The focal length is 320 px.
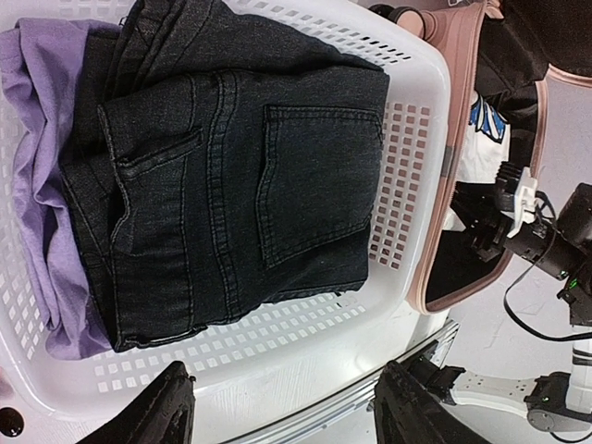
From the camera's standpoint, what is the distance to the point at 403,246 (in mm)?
302

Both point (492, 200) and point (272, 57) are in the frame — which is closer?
point (272, 57)

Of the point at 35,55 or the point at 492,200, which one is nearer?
the point at 35,55

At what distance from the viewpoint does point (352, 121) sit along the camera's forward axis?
24.3 centimetres

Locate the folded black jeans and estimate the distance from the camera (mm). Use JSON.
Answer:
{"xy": [231, 176], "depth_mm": 208}

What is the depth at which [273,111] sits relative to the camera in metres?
0.20

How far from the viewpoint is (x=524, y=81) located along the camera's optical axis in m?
0.43

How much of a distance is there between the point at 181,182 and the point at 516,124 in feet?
2.07

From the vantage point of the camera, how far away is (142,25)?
121 millimetres

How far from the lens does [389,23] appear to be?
182mm

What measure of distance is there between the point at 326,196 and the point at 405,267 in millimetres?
118

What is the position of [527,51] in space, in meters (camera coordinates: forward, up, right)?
(0.328, 0.245, 0.353)

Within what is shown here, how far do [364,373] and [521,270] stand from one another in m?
0.44

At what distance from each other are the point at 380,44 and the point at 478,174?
0.39m

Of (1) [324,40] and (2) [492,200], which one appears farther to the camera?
(2) [492,200]

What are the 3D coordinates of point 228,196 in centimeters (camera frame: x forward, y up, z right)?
(21.1, 1.4, -4.1)

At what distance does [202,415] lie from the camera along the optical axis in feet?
1.16

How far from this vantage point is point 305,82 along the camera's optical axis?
0.653 ft
